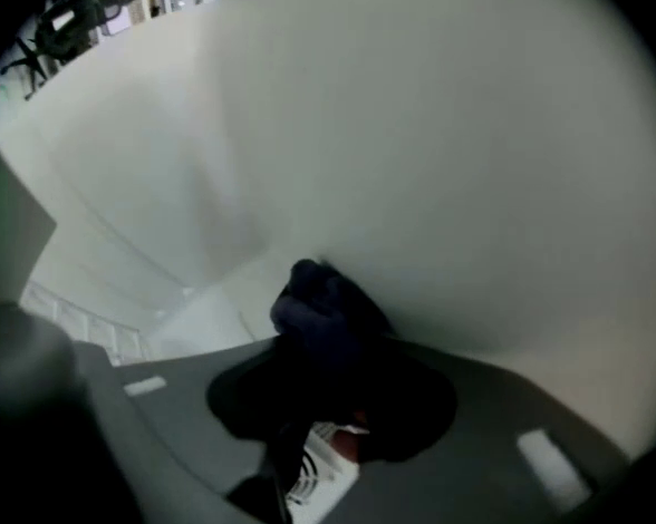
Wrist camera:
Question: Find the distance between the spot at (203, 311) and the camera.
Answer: Roughly 5.2 in.

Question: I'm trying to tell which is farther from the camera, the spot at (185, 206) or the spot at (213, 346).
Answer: The spot at (213, 346) is the farther one.

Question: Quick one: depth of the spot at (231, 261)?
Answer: The camera is 5.7 in from the spot at (231, 261).

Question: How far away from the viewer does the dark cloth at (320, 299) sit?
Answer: I'd estimate 3.8 in.

